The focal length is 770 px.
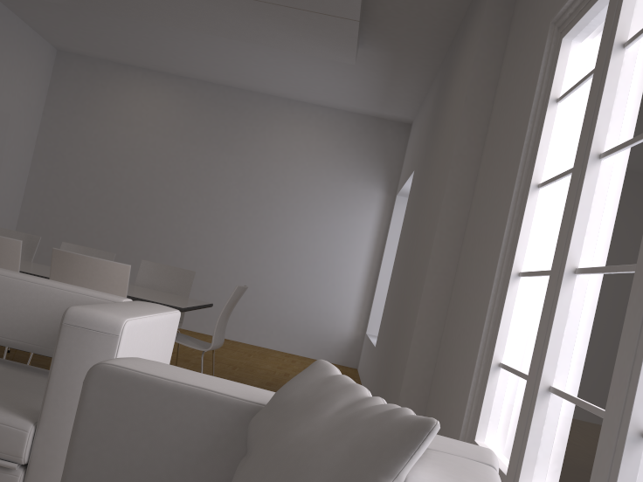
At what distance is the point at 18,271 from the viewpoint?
177 inches

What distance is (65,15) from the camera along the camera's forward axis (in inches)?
361

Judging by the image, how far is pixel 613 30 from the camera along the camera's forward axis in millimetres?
2758

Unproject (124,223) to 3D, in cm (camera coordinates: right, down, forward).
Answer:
(-280, -25, 1093)

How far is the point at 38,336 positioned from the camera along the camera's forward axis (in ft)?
9.01

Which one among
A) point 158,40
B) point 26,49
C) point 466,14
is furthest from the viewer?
point 26,49

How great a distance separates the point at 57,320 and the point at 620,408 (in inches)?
74.5

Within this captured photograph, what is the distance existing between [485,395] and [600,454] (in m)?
1.48

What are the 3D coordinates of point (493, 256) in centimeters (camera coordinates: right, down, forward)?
(87, 8, 395)

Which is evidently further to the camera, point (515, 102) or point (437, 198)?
point (437, 198)

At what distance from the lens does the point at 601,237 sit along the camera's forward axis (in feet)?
8.25

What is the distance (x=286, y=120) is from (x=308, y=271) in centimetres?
216

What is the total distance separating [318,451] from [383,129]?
1006cm

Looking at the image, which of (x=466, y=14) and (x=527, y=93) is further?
(x=466, y=14)

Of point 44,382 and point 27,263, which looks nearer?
point 44,382

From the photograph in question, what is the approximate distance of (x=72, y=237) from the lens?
1092cm

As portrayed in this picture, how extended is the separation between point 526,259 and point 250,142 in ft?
25.9

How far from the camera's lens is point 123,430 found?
1420mm

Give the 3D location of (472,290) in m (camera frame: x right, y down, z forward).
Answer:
(0.83, 0.27, 4.32)

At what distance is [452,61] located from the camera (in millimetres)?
6652

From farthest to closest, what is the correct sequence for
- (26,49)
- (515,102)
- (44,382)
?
(26,49) > (515,102) > (44,382)

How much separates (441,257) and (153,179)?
6.76 meters

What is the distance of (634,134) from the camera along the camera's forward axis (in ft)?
7.98
